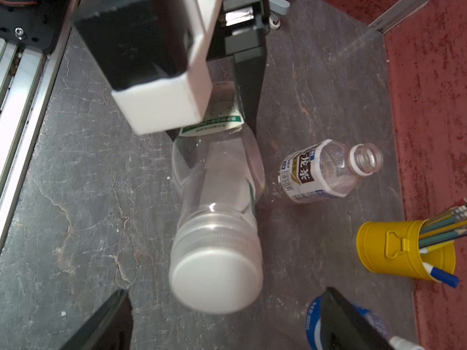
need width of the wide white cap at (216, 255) ~0.037 m
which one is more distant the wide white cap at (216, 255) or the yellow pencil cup the yellow pencil cup
